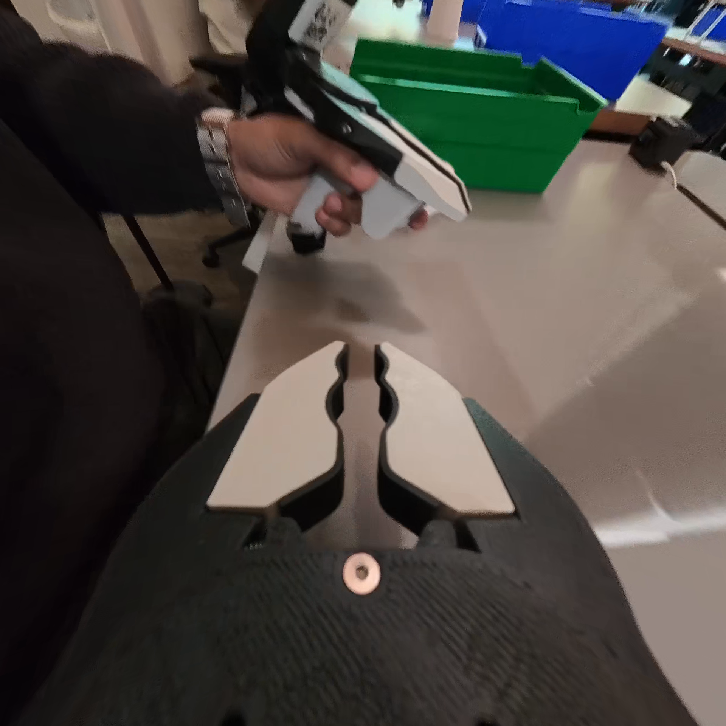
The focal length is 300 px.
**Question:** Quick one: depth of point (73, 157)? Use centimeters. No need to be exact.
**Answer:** ~24 centimeters

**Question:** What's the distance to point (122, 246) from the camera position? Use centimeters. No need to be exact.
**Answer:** ~135 centimeters

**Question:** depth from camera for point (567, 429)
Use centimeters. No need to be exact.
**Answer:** ~22 centimeters

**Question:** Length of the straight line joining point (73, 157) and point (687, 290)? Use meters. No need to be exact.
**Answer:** ~0.58 meters

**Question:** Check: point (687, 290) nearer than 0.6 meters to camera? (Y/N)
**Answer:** Y

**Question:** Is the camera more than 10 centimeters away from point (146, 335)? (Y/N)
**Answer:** Y

